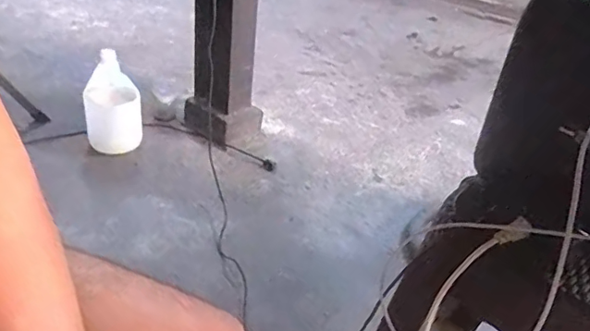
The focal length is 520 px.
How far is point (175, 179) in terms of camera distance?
4.924ft

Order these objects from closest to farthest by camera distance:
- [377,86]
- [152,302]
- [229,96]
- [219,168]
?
[152,302] < [219,168] < [229,96] < [377,86]

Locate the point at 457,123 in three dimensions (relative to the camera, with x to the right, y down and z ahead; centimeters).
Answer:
(69.6, -18.0, 221.7)

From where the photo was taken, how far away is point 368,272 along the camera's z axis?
1.243 metres

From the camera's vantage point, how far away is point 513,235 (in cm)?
57.9

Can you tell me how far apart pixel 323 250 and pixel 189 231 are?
13.40 inches

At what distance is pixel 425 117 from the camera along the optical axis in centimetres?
231.4

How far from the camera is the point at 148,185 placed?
1.471 meters

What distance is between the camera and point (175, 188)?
1.464m

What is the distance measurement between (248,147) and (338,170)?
0.302 metres

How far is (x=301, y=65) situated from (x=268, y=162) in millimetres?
1245

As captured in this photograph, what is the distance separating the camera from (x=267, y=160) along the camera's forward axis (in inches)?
64.97

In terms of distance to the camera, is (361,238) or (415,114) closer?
(361,238)

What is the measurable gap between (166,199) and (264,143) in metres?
0.449

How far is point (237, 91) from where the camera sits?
1.743m

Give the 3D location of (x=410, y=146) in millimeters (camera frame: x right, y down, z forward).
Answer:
(433, -71, 1947)

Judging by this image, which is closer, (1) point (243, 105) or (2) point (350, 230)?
(2) point (350, 230)

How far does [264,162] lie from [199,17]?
1.612ft

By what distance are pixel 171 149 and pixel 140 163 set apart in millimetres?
118

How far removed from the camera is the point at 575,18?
58.5cm

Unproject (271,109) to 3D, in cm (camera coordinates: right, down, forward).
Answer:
(-9.7, -22.9, 212.1)

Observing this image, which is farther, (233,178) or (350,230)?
(233,178)

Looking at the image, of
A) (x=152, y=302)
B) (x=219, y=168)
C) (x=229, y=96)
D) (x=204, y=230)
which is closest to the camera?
(x=152, y=302)
